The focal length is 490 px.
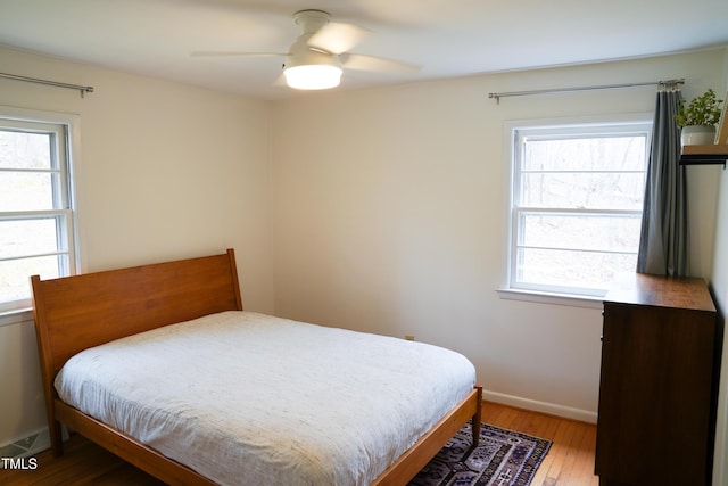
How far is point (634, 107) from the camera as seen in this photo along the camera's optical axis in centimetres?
313

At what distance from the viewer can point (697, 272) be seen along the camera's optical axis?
9.83 feet

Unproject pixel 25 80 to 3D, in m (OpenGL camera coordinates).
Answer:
(-2.02, 0.97, -2.93)

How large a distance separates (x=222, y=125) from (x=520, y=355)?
3.04 metres

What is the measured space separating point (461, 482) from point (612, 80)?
8.67ft

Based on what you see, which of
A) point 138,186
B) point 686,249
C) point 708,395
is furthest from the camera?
point 138,186

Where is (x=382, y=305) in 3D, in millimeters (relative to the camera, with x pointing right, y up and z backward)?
(160, -534, -4188)

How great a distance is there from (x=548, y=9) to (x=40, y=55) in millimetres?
2917

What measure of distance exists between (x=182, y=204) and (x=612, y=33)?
316 cm

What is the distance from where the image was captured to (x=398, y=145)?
3979 millimetres

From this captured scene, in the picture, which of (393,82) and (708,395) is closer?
(708,395)

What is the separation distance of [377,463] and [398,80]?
9.01 ft

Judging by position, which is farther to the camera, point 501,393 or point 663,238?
point 501,393

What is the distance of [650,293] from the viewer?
256cm

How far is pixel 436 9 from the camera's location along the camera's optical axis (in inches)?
88.0

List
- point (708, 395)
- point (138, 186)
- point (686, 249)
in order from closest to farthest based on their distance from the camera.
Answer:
point (708, 395), point (686, 249), point (138, 186)

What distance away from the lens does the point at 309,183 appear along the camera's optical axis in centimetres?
448

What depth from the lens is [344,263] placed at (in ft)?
14.3

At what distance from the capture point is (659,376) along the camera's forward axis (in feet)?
7.65

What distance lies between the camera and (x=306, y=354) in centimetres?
300

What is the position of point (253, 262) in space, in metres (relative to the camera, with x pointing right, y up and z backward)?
(-1.03, -0.18, -4.56)

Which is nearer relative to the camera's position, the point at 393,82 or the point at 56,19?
the point at 56,19

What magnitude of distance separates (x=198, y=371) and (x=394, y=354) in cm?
113
